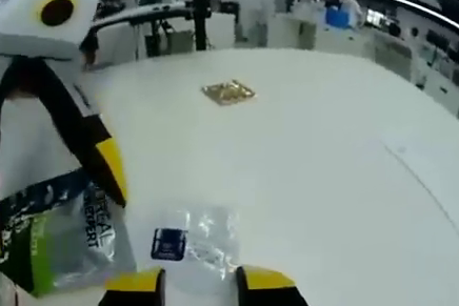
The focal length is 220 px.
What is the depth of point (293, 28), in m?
2.618
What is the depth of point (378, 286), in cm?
10.0
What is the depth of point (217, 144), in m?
0.216
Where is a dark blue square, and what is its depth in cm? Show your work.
Pixel: (168, 244)
Edges: (152, 242), (185, 245)
Apparent size = sqrt((185 - 152)^2 + (245 - 242)^2) = 33 px
Real size ≈ 2.2 cm
Distance = focal length * real size / apparent size = 220 * 2.2 / 33 = 14.7 cm
